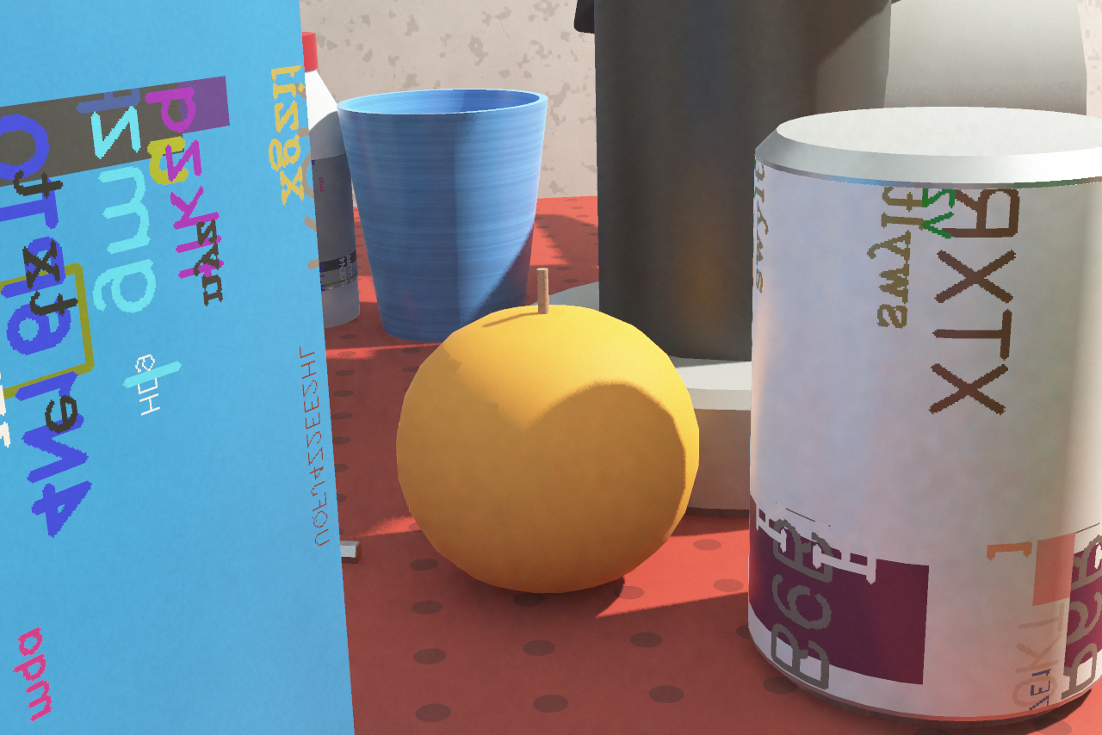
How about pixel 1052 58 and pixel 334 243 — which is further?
pixel 334 243

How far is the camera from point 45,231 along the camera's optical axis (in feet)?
0.53

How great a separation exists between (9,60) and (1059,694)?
0.22 m

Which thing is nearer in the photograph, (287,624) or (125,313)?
(125,313)

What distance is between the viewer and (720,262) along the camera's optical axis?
38.6cm

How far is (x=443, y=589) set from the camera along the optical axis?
1.126 feet

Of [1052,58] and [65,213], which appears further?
[1052,58]

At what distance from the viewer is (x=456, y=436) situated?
311 millimetres

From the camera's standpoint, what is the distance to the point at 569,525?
1.013ft

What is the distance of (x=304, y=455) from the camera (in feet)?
0.66

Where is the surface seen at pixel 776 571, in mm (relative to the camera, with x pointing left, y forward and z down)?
(-45, 289, 41)

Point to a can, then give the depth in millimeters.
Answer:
(929, 411), 258 millimeters

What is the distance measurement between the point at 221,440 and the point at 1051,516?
0.506 ft

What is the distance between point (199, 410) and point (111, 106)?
0.04 m

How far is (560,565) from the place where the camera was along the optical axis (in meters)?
0.32

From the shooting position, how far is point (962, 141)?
26.2cm

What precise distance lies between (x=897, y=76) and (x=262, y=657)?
0.27 m

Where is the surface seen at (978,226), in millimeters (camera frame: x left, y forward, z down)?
(-72, 246, -24)
